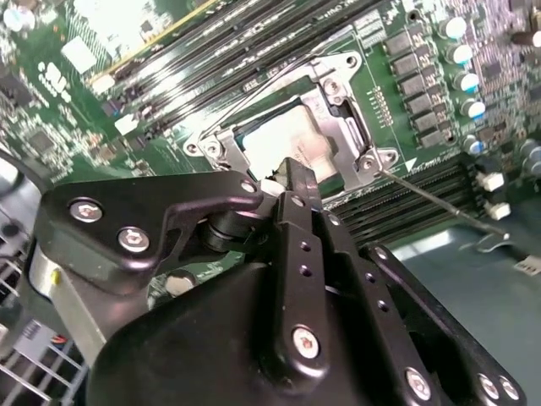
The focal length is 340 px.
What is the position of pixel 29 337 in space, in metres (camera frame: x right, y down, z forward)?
(-0.161, 0.092, 0.222)

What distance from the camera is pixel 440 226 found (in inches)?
8.18

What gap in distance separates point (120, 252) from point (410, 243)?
19.1 centimetres

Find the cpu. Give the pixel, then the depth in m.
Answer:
[269, 139], 0.175 m

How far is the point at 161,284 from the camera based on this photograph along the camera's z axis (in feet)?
0.80

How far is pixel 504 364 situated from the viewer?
0.469ft

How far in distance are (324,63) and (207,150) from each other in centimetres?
7.5

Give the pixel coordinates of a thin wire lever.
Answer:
(439, 200)

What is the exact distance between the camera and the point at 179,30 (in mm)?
156

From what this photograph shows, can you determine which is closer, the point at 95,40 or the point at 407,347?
the point at 407,347

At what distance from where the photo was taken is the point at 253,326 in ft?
0.24

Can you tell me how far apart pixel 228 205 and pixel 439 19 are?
132 mm

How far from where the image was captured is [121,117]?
0.17 meters

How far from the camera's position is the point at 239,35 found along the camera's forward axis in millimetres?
156

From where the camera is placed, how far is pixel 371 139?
18.0 cm

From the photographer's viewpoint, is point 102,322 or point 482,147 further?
point 482,147

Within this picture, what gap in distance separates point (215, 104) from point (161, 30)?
0.04 m

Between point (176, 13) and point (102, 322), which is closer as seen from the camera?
point (102, 322)

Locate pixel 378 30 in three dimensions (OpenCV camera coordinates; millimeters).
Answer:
(51, -79, 155)
